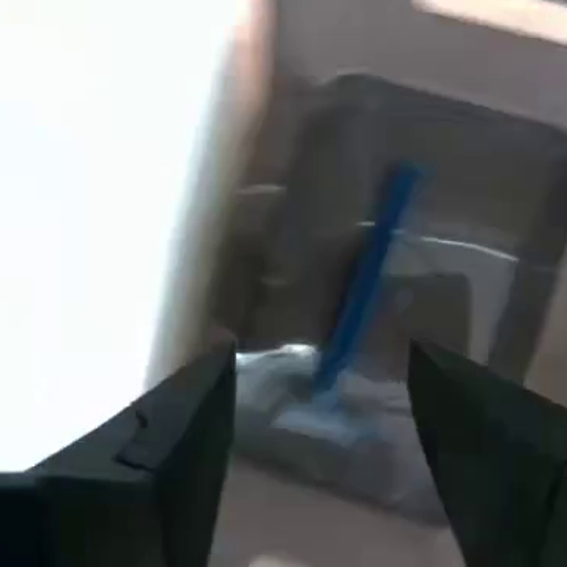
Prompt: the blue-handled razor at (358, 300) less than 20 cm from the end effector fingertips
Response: yes

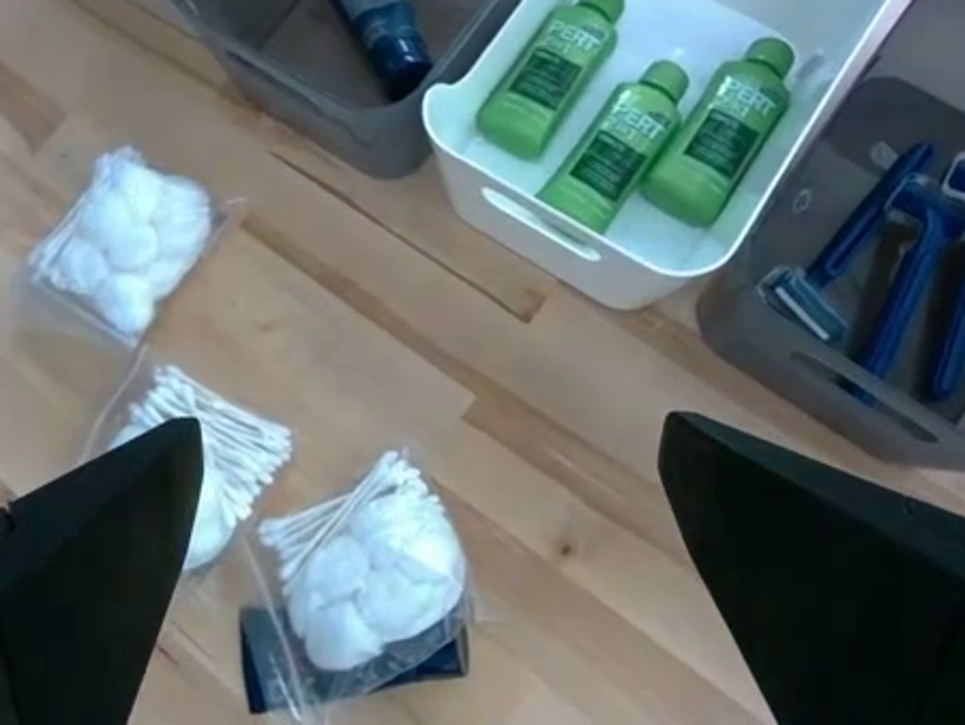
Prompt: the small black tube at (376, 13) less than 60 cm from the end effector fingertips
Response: yes

